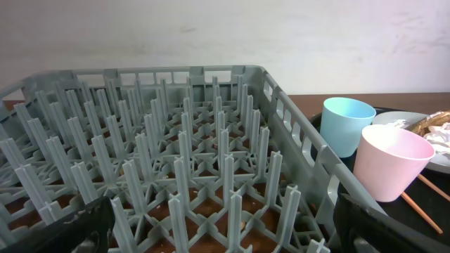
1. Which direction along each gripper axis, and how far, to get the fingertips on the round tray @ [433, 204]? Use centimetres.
Using the gripper's own axes, the move from the fingertips to the round tray @ [433, 204] is 27.5 centimetres right, 15.2 centimetres down and 15.4 centimetres forward.
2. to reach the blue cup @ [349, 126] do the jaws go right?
Yes.
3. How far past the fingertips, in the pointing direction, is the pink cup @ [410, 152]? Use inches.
Counting only the direction the gripper points, the pink cup @ [410, 152] is ahead of the jaw tips by 7.0 inches.
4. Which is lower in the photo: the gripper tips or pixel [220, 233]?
Pixel [220, 233] is lower in the photo.
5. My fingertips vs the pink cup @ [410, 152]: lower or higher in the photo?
In the photo, the fingertips appear lower than the pink cup @ [410, 152].
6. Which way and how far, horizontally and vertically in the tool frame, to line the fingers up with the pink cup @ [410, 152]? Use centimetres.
The sideways and vertical offset from the gripper's axis to the pink cup @ [410, 152] is 23.8 centimetres right and 8.6 centimetres down.
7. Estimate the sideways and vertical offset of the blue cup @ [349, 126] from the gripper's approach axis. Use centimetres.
Aligning the claw with the blue cup @ [349, 126] in gripper coordinates takes 18.8 centimetres right and 8.0 centimetres down.
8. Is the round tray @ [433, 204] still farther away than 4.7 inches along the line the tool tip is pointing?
Yes.
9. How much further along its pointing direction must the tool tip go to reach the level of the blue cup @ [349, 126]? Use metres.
Along the tool axis, the blue cup @ [349, 126] sits beyond the tool tip by 0.242 metres.
